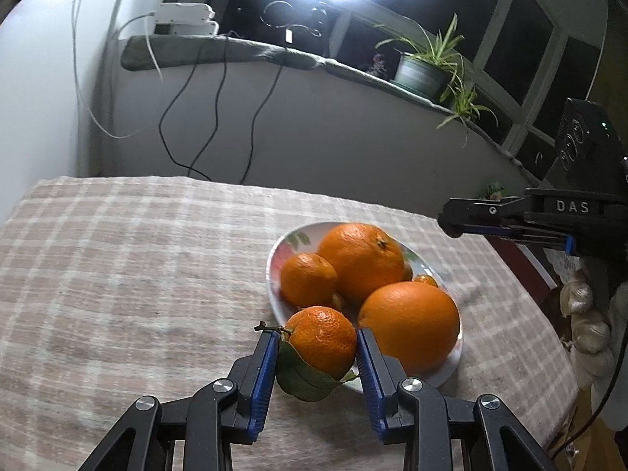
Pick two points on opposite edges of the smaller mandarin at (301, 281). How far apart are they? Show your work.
Physical size ≈ 3.9 cm
Endpoints: (279, 281), (338, 281)
Size in pixels = 338 − 279 = 59 px
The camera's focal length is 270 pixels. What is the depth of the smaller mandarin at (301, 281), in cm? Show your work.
Depth = focal length × physical size / size in pixels = 270 × 3.9 / 59 = 17.8 cm
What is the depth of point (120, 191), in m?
0.240
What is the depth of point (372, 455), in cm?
13.9
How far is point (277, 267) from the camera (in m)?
0.197
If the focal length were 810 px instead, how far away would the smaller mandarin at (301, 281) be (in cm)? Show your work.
Depth = focal length × physical size / size in pixels = 810 × 3.9 / 59 = 53.5 cm
